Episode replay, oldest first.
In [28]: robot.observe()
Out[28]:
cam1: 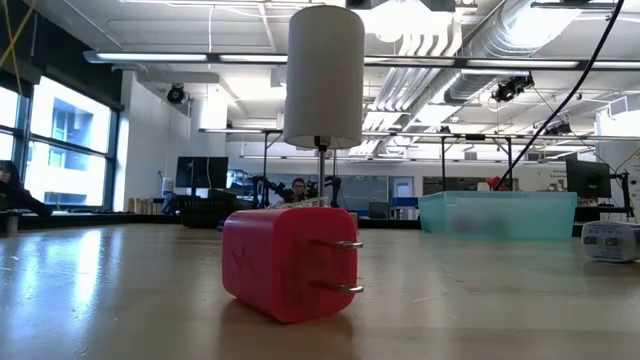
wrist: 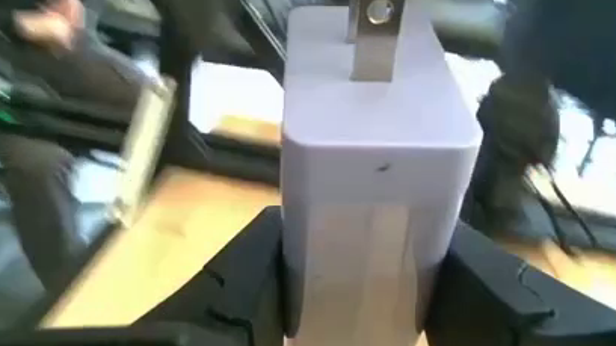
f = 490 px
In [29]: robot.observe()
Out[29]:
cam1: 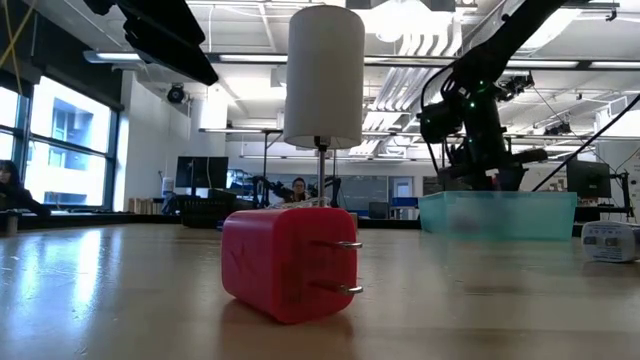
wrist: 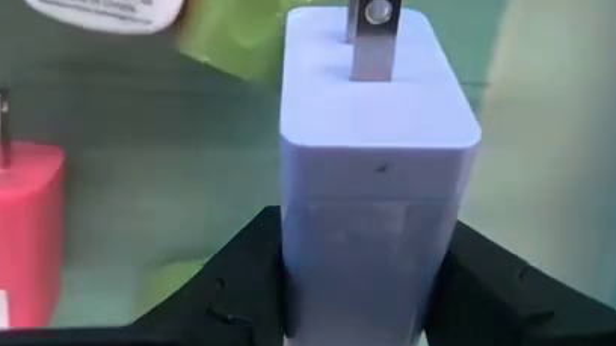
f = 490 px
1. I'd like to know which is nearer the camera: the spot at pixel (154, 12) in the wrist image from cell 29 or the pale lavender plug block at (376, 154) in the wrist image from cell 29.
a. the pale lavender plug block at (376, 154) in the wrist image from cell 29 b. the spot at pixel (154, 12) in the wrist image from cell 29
a
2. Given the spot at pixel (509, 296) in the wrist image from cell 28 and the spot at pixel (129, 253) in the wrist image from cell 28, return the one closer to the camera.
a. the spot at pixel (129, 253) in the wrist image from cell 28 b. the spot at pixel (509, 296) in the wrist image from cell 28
b
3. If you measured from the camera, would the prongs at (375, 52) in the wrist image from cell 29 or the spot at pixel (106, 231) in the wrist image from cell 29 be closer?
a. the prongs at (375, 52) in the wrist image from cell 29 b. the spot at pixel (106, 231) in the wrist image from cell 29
a
